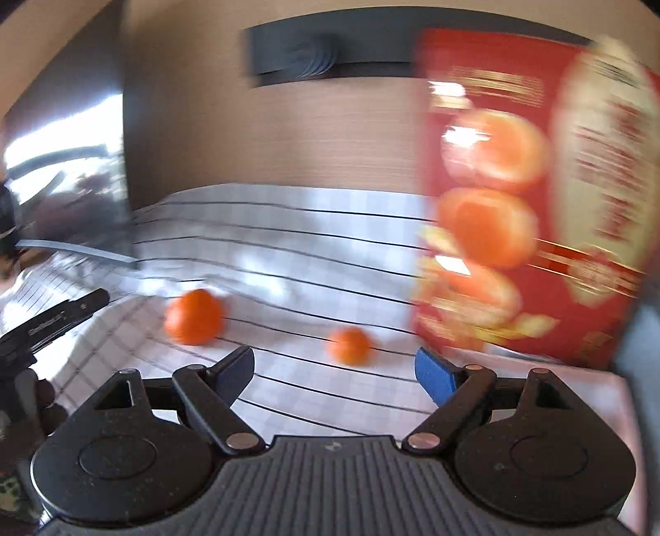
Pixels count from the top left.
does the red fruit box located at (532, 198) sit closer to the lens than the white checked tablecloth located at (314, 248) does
Yes.
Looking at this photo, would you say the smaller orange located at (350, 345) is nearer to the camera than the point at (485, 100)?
No.
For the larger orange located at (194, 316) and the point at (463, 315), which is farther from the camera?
larger orange located at (194, 316)
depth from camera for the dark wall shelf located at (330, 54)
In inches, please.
10.4
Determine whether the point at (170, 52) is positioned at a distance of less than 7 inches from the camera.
No.
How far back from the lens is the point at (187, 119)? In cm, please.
38.4
